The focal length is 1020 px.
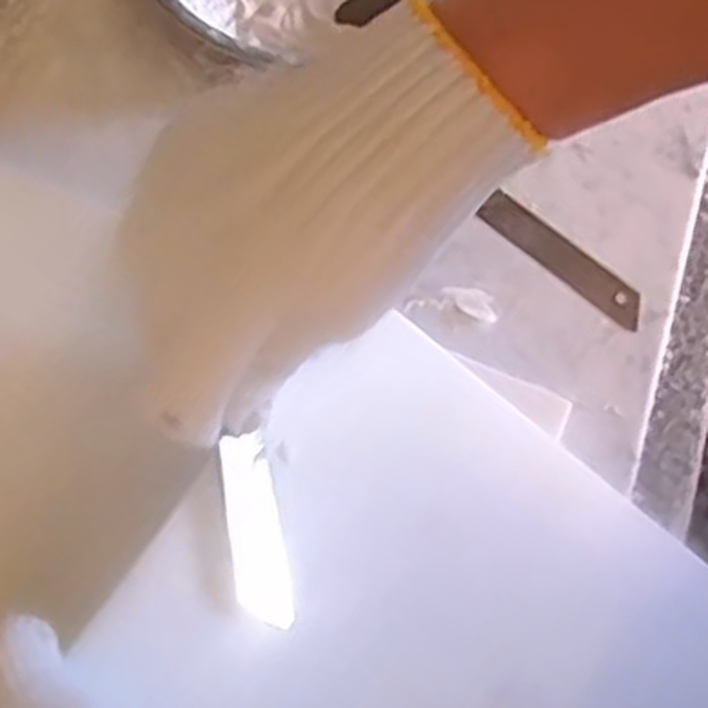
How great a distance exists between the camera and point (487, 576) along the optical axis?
360mm

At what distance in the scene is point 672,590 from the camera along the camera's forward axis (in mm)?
379

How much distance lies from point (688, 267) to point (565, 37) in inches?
7.25

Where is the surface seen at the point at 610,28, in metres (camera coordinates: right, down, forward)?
(0.072, -0.091, 0.285)

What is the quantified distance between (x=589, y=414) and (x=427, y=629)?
0.116 metres

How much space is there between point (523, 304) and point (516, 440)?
0.074 metres

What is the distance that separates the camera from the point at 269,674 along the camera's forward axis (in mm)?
315

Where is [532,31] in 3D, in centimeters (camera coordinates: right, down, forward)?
(5.0, -9.1, 28.5)

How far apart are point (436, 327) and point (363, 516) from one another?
0.102 metres

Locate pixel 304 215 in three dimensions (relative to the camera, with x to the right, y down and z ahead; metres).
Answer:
(-0.013, -0.037, 0.272)

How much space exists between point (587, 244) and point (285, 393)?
16.3cm

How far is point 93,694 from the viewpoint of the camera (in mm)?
287

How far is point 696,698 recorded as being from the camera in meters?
0.375

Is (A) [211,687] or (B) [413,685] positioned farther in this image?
(B) [413,685]

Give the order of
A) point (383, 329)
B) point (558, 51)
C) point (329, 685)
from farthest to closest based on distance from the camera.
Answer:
1. point (383, 329)
2. point (329, 685)
3. point (558, 51)

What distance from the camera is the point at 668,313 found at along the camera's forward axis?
43.1 centimetres

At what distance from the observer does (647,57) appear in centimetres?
28.5

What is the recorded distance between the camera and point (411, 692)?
33.6 centimetres

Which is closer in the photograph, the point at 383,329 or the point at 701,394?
the point at 383,329

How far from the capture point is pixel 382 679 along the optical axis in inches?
13.10

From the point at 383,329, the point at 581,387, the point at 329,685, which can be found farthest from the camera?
the point at 581,387

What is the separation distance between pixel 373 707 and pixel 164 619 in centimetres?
7.4

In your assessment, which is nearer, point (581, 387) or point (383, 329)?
point (383, 329)
